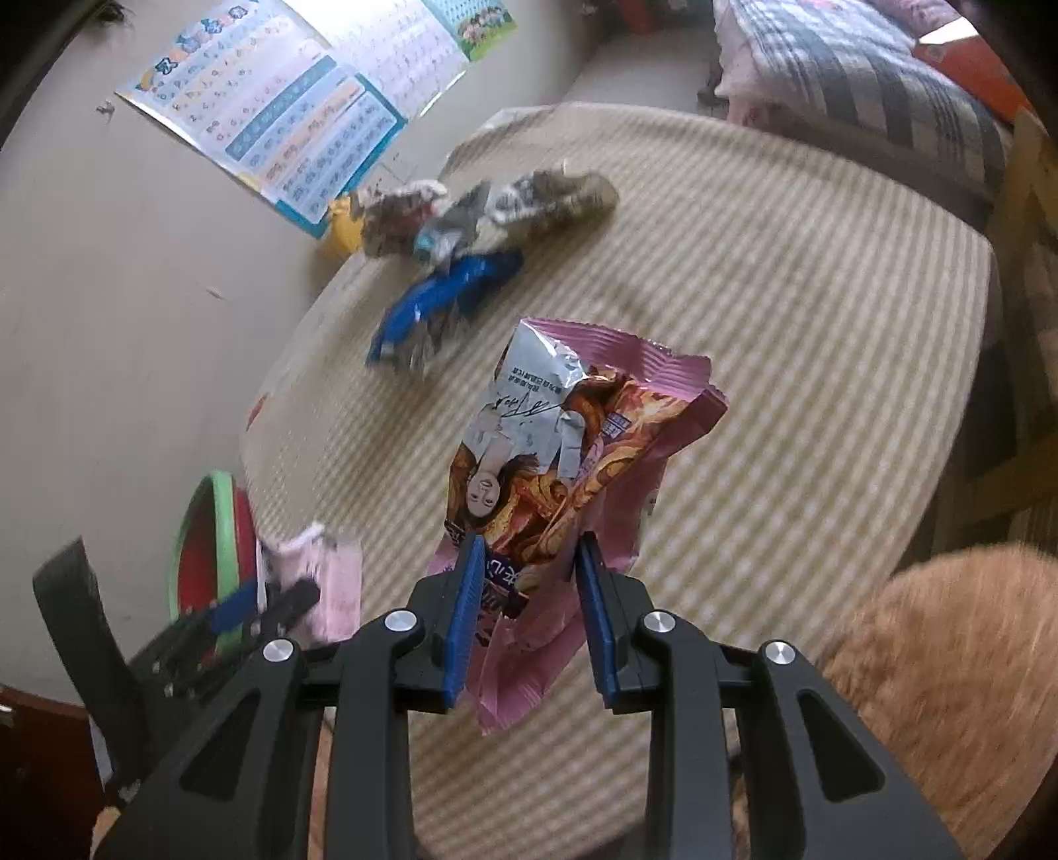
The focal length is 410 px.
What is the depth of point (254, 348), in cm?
59.0
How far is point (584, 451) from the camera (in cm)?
11.3
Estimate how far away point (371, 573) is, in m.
0.24
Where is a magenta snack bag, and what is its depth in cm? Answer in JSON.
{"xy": [582, 416], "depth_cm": 11.7}
